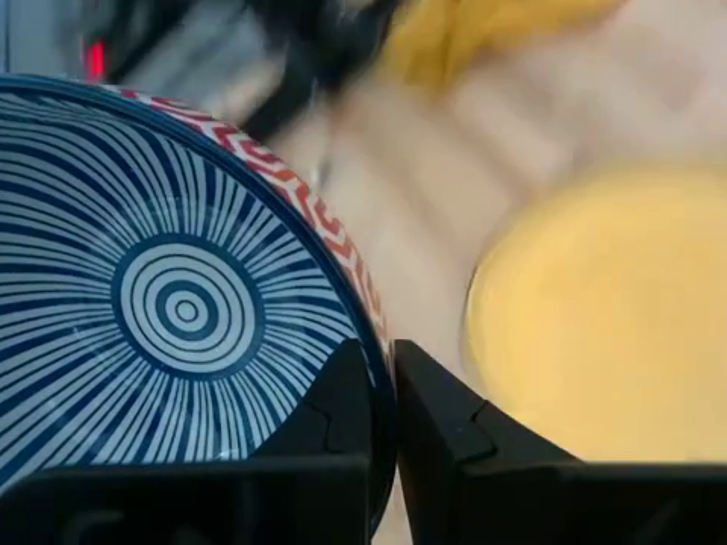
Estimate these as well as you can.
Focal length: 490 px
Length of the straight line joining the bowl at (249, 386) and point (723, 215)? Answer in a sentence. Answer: Going straight from the bowl at (249, 386) to point (723, 215) covers 42.7 centimeters.
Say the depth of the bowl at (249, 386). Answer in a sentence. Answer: The range from the camera to the bowl at (249, 386) is 14.1 centimeters.
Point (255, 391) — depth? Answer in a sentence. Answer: The estimated depth of point (255, 391) from the camera is 14.0 centimeters.
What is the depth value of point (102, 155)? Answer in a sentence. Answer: Relative to the camera, point (102, 155) sits at a depth of 11.7 centimeters.
